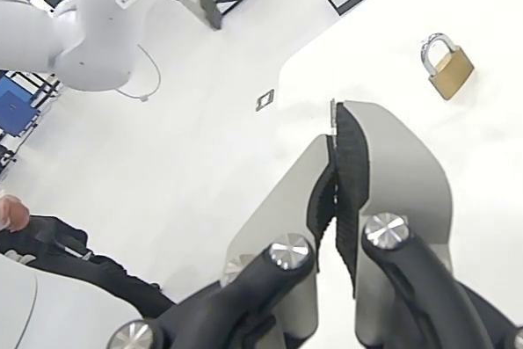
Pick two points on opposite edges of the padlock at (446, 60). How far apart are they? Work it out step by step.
Actual size: about 4.2 cm
Endpoints: (429, 78), (460, 47)
Size in pixels = sqrt((460 - 429)^2 + (78 - 47)^2) = 44 px
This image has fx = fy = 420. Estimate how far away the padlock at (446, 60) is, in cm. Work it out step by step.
Distance from the camera = focal length * actual size / size in pixels = 420 * 4.2 / 44 = 40.1 cm
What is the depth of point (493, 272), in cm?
27.7
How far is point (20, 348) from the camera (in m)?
0.352
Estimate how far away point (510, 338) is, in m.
0.071
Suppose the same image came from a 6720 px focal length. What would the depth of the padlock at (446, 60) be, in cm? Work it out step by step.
Distance from the camera = focal length * actual size / size in pixels = 6720 * 4.2 / 44 = 641.5 cm
